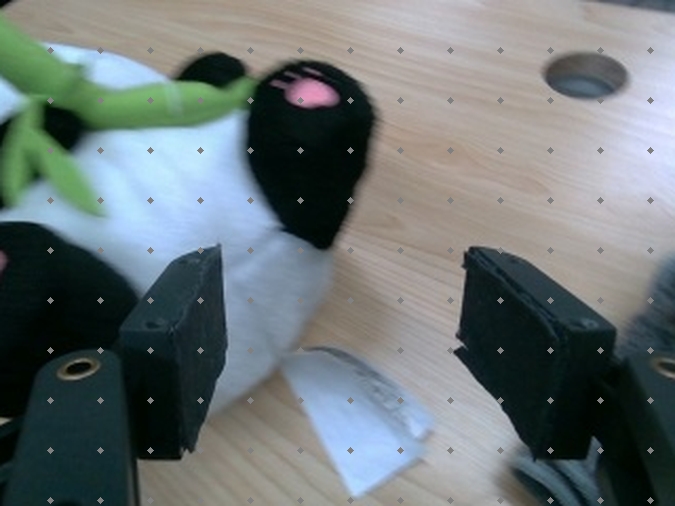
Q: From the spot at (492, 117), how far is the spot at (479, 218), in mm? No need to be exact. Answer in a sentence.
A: The actual distance between the spot at (492, 117) and the spot at (479, 218) is close to 81mm.
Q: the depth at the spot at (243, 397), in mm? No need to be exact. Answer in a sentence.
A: From where the picture was taken, the spot at (243, 397) is about 208mm away.
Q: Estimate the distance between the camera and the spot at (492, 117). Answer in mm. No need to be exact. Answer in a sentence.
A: Seen from the camera, the spot at (492, 117) lies at a depth of 294mm.
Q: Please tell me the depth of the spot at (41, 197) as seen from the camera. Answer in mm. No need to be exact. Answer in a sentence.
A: The spot at (41, 197) lies at roughly 137mm from the camera.
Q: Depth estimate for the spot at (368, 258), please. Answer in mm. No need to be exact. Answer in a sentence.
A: The distance from the camera to the spot at (368, 258) is 244mm.
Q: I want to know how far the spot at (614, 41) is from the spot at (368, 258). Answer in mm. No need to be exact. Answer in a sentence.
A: The 3D distance between the spot at (614, 41) and the spot at (368, 258) comes to 239mm.
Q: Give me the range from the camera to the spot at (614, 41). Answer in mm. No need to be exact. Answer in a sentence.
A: The depth of the spot at (614, 41) is 322mm.
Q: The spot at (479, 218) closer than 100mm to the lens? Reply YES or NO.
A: NO
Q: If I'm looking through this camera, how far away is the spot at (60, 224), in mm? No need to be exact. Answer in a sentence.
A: The spot at (60, 224) appears at a camera distance of 134mm.
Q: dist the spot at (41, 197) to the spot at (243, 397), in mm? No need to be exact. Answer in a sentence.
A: The straight-line distance between the spot at (41, 197) and the spot at (243, 397) is 121mm.
